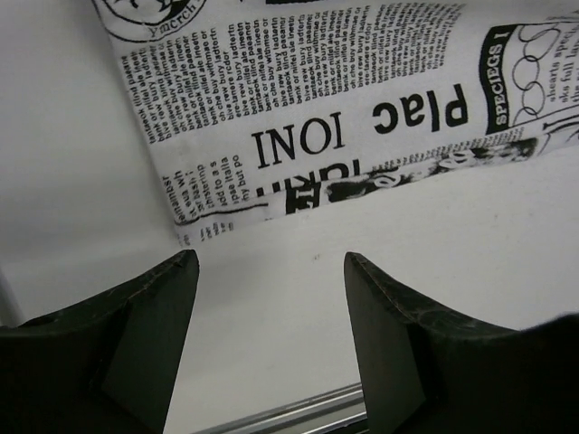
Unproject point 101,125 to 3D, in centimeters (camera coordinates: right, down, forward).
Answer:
(-7.5, -3.9, 14.5)

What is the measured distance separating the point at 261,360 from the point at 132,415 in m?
0.160

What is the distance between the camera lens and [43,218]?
155mm

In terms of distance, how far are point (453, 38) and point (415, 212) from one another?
0.097 m

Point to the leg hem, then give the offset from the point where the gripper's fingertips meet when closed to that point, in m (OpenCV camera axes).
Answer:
(226, 220), offset (-0.023, -0.017, 0.033)

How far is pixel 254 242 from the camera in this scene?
0.194 meters

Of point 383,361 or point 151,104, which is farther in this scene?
point 151,104

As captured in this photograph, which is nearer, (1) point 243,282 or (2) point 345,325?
(1) point 243,282

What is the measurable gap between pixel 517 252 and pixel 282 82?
234mm

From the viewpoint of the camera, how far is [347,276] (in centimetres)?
14.4

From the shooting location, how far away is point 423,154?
7.98 inches

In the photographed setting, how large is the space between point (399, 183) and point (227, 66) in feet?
0.382

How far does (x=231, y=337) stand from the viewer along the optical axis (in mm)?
222

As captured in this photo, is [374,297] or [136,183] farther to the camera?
[136,183]

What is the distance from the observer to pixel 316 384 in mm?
273

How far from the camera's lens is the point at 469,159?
0.707 ft

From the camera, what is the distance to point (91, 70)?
0.445 ft

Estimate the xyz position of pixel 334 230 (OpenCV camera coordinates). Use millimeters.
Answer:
(30, 6, 208)
